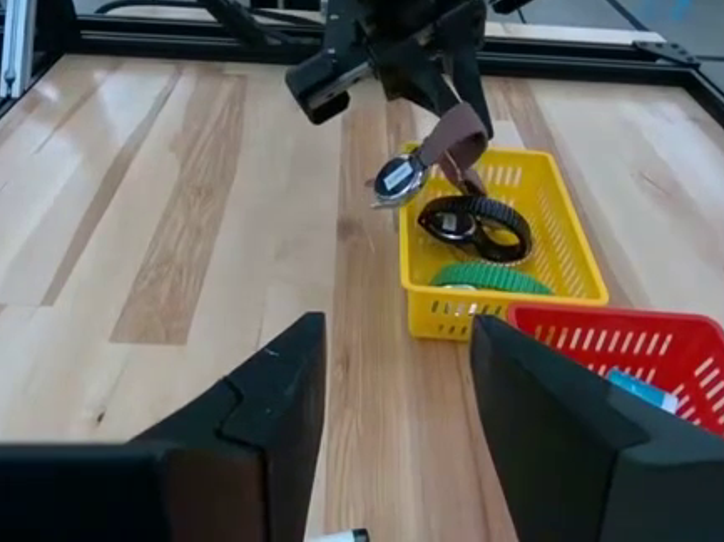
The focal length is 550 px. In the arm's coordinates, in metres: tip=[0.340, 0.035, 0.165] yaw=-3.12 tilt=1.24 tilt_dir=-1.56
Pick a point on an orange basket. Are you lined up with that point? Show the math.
Orange basket: pixel (669, 348)
Spot straight below the gripper: below the picture
Offset right in the picture ≈ 0.169 m
Offset up in the picture ≈ 0.115 m
Picture right, in the arm's axes = (cos(yaw), sin(yaw)) = (cos(-3.12), sin(-3.12)) = (-1.000, -0.022)
Picture up, in the arm's axes = (-sin(yaw), cos(yaw)) = (0.022, -1.000)
Move = offset right * picture right + offset up * picture up = 0.169 * (-1.000, -0.022) + 0.115 * (0.022, -1.000) = (-0.166, -0.119) m
Target = tip + move = (0.340, 0.035) + (-0.166, -0.119) = (0.174, -0.084) m
Distance to move = sqrt((-0.166)^2 + (-0.119)^2) = 0.204 m
Lined up (within 0.02 m)? 0.204 >= 0.02, so no
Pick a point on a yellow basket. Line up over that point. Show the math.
Yellow basket: pixel (520, 173)
Spot straight below the gripper: below the picture
Offset right in the picture ≈ 0.122 m
Offset up in the picture ≈ 0.271 m
Picture right, in the arm's axes = (cos(yaw), sin(yaw)) = (cos(-3.12), sin(-3.12)) = (-1.000, -0.022)
Picture up, in the arm's axes = (-sin(yaw), cos(yaw)) = (0.022, -1.000)
Move = offset right * picture right + offset up * picture up = 0.122 * (-1.000, -0.022) + 0.271 * (0.022, -1.000) = (-0.116, -0.274) m
Target = tip + move = (0.340, 0.035) + (-0.116, -0.274) = (0.224, -0.239) m
Distance to move = sqrt((-0.116)^2 + (-0.274)^2) = 0.298 m
Lined up already (within 0.02 m)? 0.298 >= 0.02, so no
